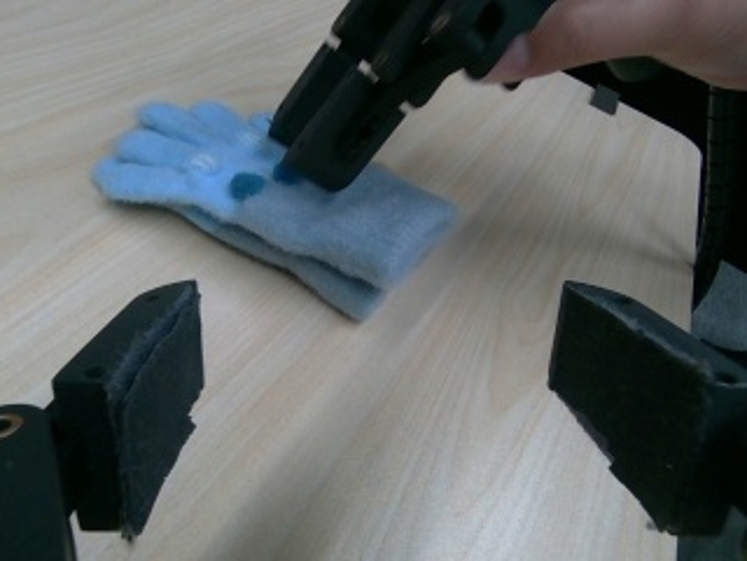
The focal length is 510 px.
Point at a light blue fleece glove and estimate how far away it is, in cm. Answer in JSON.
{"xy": [348, 239], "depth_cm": 17.7}
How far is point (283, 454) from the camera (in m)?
0.15
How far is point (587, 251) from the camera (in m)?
0.26
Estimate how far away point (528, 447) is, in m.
0.17
